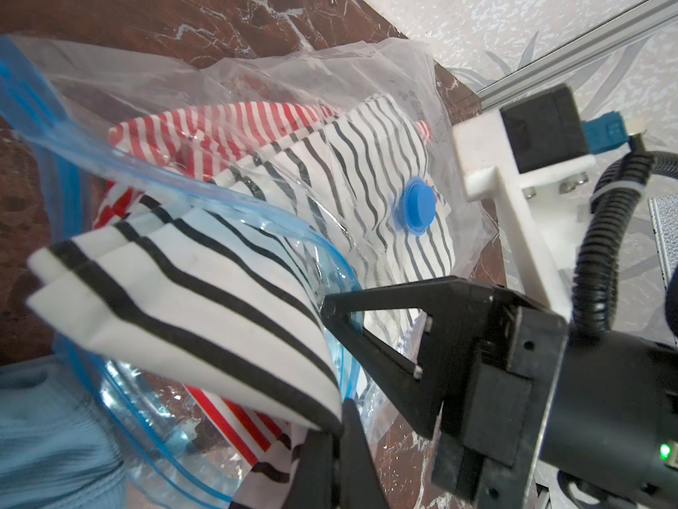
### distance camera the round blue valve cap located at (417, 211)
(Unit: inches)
about 11.3 in

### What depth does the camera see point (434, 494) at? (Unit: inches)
about 12.3 in

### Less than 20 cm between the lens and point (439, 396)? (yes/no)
yes

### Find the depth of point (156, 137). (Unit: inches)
about 5.7 in

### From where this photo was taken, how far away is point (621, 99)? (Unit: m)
about 0.469 m

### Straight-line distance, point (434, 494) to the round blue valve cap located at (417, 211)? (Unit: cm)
about 28.7 cm

